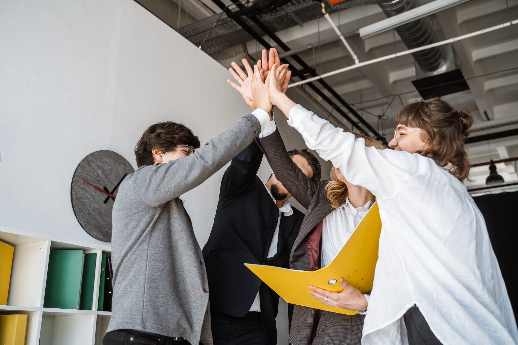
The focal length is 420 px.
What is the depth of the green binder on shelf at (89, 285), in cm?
217.8
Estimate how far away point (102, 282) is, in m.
2.25
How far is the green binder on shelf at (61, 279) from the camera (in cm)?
208.6
